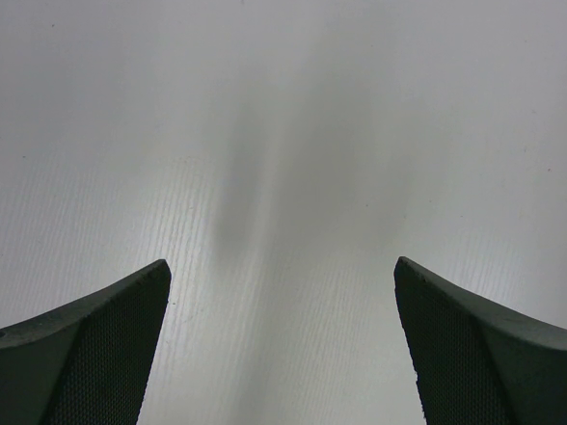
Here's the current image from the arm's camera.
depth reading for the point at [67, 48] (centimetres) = 28.3
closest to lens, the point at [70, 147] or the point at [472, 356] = point at [472, 356]
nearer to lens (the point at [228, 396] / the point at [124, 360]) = point at [124, 360]
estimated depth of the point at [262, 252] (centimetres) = 30.3
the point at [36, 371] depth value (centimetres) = 6.9
